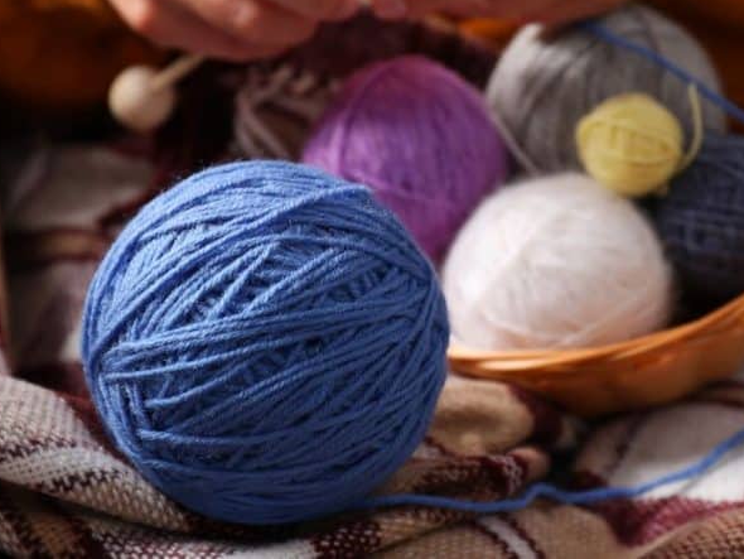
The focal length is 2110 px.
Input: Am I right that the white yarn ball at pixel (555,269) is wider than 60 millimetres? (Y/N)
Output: Y
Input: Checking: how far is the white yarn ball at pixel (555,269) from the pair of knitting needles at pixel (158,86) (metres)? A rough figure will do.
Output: 0.16 metres
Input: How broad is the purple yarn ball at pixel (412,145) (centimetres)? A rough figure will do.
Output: 6 centimetres
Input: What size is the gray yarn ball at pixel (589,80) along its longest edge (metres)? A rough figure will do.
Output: 0.08 metres
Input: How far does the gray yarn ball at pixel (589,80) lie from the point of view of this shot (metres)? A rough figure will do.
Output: 0.77 metres
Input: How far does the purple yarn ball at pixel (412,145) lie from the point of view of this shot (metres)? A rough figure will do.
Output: 0.76 metres
